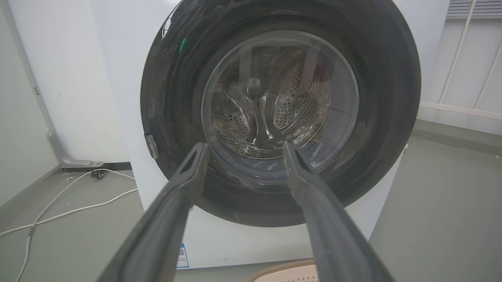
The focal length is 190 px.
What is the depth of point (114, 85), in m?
0.325
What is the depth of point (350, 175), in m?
0.402
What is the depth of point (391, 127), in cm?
35.6
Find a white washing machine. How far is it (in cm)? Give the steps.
Position in the image: (259, 73)
Opposite edges: (122, 134), (409, 134)
Size in the image = 409 - 122 = 287 px
Physical size ~ 54.1 cm
Distance = focal length * physical size / size in the image = 190 * 54.1 / 287 = 35.8 cm
